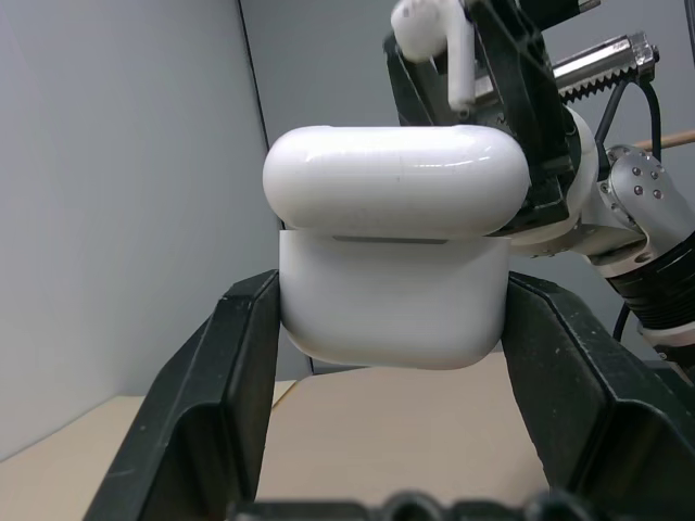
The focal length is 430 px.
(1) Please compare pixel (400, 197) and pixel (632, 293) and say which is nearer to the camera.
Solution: Pixel (400, 197)
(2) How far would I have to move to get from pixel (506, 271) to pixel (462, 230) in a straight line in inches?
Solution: 0.7 in
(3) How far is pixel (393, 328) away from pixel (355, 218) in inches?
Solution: 1.0 in
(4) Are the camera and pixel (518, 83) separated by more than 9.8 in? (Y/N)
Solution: N
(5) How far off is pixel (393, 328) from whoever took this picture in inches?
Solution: 3.6 in
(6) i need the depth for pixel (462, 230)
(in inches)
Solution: 3.1 in
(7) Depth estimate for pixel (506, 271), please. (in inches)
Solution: 3.5 in
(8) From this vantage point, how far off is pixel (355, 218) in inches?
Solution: 3.2 in
